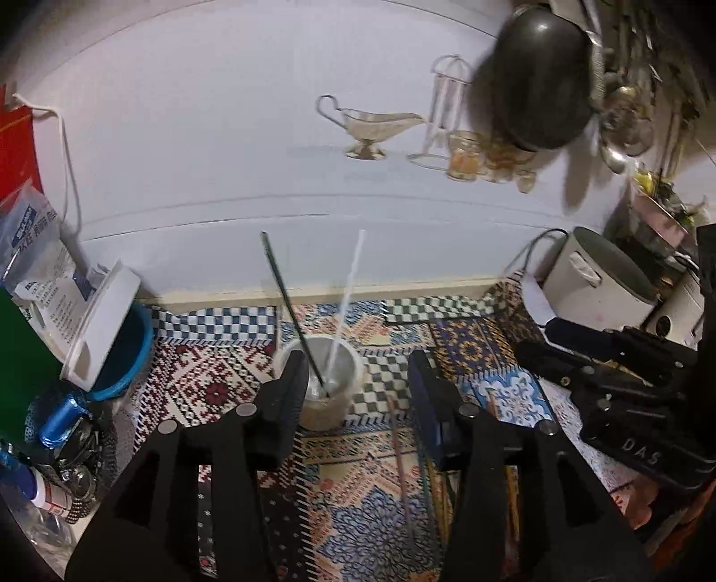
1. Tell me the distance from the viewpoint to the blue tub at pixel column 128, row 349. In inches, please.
About 11.2 in
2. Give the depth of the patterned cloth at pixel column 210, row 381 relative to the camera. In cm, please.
About 32.4 cm
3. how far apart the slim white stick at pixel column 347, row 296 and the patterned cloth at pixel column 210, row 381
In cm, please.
About 24.3 cm
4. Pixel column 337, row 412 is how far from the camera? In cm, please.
About 27.3 cm
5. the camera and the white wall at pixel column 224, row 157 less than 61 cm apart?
Yes
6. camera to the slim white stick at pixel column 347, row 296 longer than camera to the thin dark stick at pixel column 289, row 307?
Yes
